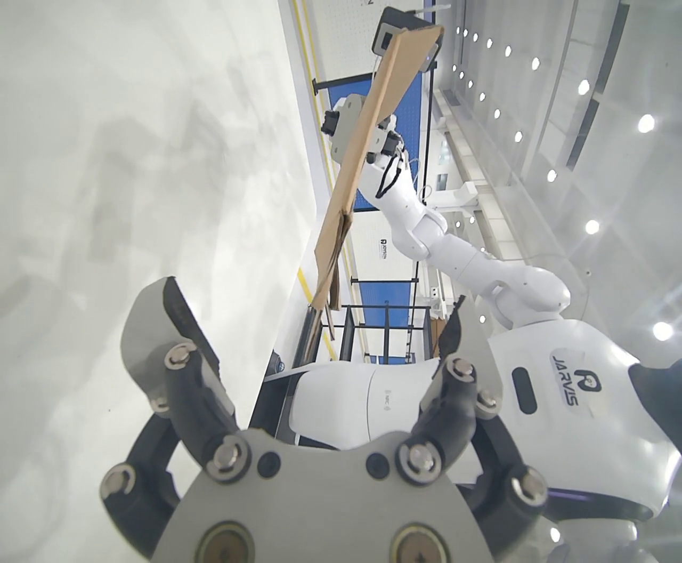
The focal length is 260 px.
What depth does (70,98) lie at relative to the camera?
14.6 cm

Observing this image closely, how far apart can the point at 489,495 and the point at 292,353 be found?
2.11 meters

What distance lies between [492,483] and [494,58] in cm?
728.5

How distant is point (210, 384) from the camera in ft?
0.24

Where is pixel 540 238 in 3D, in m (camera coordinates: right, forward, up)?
(3.744, 4.280, 0.833)

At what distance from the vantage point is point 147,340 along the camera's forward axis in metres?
0.08

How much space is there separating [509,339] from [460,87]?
7589 mm

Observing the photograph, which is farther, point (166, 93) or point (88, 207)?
point (166, 93)

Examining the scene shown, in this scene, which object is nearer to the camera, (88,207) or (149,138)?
(88,207)

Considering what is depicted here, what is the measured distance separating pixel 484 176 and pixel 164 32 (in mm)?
6692

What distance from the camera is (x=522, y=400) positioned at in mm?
356

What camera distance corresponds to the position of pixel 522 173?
4.58m

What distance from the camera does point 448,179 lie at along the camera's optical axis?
574.6 cm

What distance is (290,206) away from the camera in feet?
1.76

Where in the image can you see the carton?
[352, 171]

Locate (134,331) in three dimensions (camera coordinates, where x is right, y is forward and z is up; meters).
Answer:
(-0.062, 0.081, -0.015)

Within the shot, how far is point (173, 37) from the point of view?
0.724 ft

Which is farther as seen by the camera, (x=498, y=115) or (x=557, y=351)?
(x=498, y=115)
